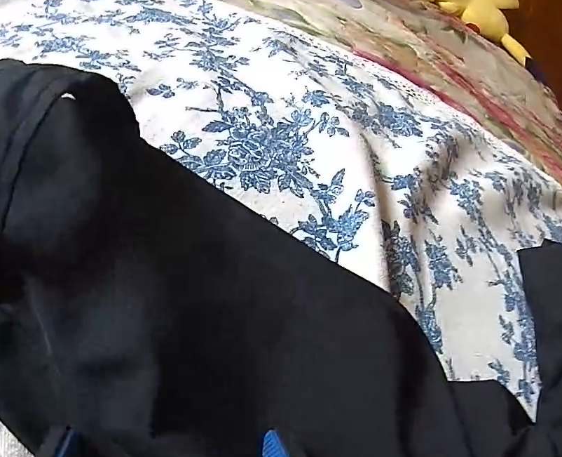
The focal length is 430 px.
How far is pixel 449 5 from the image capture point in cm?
119.9

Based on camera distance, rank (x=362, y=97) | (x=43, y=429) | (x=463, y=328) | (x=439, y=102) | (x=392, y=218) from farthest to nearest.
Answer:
(x=439, y=102), (x=362, y=97), (x=392, y=218), (x=463, y=328), (x=43, y=429)

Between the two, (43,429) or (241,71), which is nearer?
(43,429)

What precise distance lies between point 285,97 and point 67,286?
206mm

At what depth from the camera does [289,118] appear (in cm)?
25.4

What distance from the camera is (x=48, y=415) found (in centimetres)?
8.9

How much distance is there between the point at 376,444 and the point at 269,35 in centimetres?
33.0

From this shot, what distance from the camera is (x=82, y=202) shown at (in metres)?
0.100

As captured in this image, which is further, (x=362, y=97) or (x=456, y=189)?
(x=362, y=97)

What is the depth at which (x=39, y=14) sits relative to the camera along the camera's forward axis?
0.274m

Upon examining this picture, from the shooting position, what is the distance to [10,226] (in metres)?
0.096

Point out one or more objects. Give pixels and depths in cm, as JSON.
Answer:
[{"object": "sleeve", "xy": [151, 309], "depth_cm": 10.3}]

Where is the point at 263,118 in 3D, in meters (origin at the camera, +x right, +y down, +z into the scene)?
(-0.008, -0.063, 0.242)

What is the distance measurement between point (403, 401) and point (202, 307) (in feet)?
0.236

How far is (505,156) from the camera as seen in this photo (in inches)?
17.17

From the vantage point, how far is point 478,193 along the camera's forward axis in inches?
12.63

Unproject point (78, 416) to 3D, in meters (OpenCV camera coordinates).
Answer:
(-0.050, 0.047, 0.092)

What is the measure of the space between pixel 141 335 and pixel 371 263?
10.1 cm
